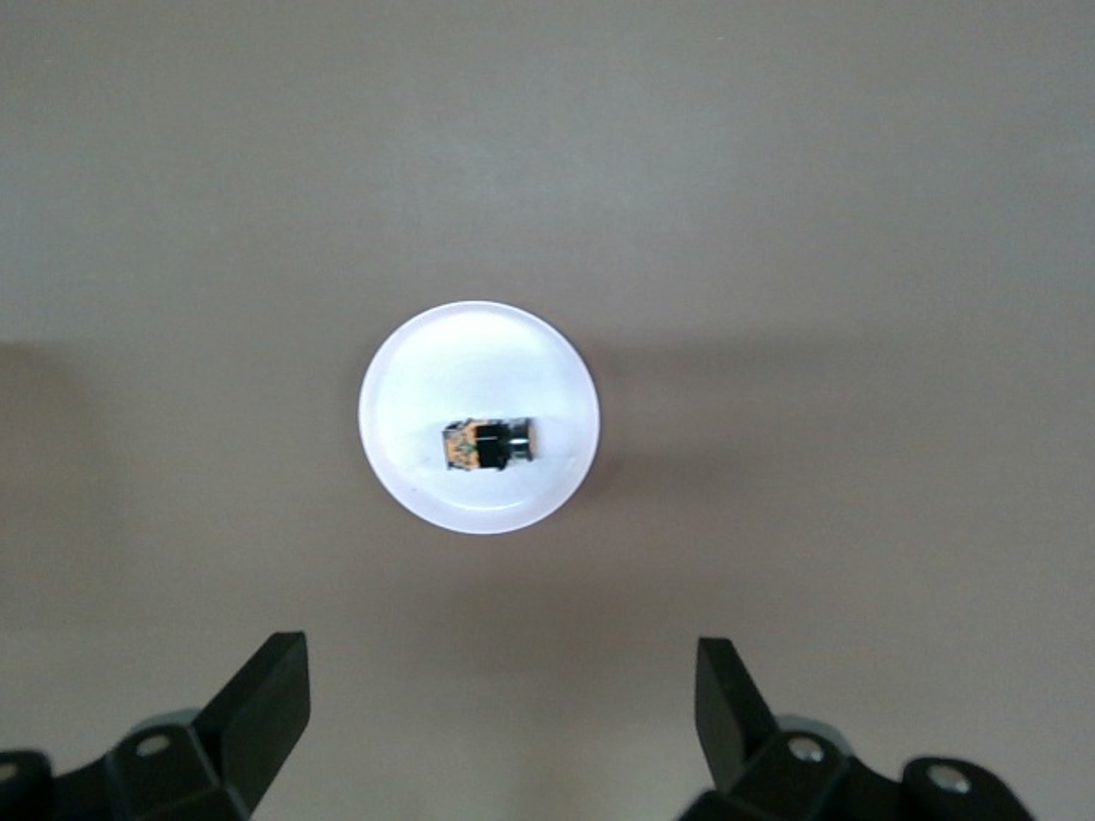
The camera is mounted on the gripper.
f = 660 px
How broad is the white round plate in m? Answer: 0.184 metres
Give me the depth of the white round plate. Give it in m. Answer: 0.512 metres
